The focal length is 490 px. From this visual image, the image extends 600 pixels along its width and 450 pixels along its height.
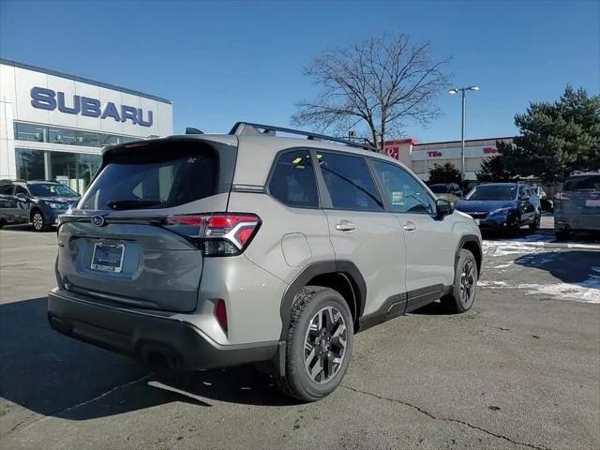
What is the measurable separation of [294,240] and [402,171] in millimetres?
2175

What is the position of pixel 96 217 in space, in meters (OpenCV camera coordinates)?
(-1.37, -0.05, 3.30)

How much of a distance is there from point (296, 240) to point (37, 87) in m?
24.7

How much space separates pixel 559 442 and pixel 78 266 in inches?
130

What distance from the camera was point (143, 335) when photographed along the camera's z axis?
2.90 meters

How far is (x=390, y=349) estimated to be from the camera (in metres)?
4.57

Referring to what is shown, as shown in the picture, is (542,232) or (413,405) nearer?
(413,405)

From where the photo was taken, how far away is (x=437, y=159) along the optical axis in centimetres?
5900

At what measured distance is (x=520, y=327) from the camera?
525 centimetres

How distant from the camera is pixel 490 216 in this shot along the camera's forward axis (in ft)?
42.8

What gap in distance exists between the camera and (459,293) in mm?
5555

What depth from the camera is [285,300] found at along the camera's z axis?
3.11 meters

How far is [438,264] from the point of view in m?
5.00

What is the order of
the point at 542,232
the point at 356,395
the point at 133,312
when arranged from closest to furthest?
the point at 133,312 < the point at 356,395 < the point at 542,232

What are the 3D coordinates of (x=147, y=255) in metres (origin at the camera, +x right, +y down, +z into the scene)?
(-0.93, 0.19, 3.01)

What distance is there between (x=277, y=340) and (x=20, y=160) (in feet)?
79.4

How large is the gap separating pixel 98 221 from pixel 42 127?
24082 millimetres

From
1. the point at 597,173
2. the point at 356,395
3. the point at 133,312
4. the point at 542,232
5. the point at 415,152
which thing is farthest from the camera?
the point at 415,152

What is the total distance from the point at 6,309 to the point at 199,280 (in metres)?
4.30

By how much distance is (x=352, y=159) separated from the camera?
421cm

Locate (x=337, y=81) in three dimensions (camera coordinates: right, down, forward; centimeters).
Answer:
(259, -982, 3362)

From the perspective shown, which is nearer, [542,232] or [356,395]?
[356,395]
